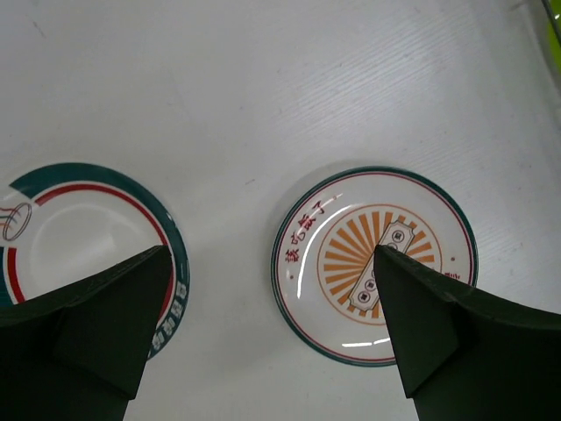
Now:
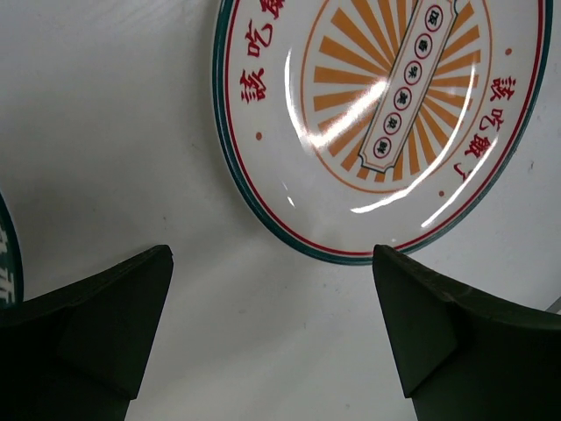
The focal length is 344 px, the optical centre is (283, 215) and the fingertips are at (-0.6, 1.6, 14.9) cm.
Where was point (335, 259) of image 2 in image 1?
[330, 355]
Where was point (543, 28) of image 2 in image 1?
[471, 248]
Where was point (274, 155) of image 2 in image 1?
[299, 287]
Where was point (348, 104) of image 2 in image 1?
[343, 271]
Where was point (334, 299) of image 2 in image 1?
[329, 384]
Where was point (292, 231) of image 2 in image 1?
[298, 325]
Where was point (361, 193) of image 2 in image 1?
[349, 319]
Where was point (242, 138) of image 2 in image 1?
[282, 276]
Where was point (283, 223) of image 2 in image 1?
[295, 320]
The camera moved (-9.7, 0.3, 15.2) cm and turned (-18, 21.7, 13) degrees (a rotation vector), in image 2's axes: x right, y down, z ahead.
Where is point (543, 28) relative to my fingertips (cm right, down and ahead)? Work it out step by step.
In image 1: (471, 248)
Lens distortion: small
Without the rotation = (471, 248) rotated by (18, -21.7, -13) degrees = (319, 115)
Shift in x = 319 - 543 = -224 px
Pixels from centre = 319 - 283 = 36 px
Depth = (focal length × move right - pixels from centre × move ahead) / shift = (344 × (-9.7) - 36 × 15.2) / (-224) = (-3336.8 - 547.2) / (-224) = -3884 / (-224) = 17.3 cm
Right of the camera ≈ 13.2 cm
Down from the camera ≈ -9.5 cm
From the fingertips = (right, down, depth) - fingertips = (13.2, -9.5, 17.3) - (-0.6, 1.6, 14.9) = (13.8, -11.1, 2.4) cm
Between the fingers? no
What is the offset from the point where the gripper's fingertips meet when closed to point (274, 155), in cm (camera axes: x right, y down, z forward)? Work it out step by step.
In image 1: (299, 287)
Lens distortion: small
Without the rotation = (299, 287) rotated by (18, -21.7, -13) degrees = (169, 188)
Shift in x = 169 - 274 = -105 px
Pixels from centre = 169 - 283 = -114 px
Depth = (focal length × move right - pixels from centre × move ahead) / shift = (344 × (-9.7) - (-114) × 15.2) / (-105) = (-3336.8 - (-1732.8)) / (-105) = -1604 / (-105) = 15.3 cm
Right of the camera = (x - centre x) × depth / focal length = (274 - 283) × 15.3 / 344 = -0.4 cm
Down from the camera = (y - centre y) × depth / focal length = (155 - 215) × 15.3 / 344 = -2.7 cm
From the fingertips = (right, down, depth) - fingertips = (-0.4, -2.7, 15.3) - (-0.6, 1.6, 14.9) = (0.2, -4.3, 0.4) cm
Between the fingers? no
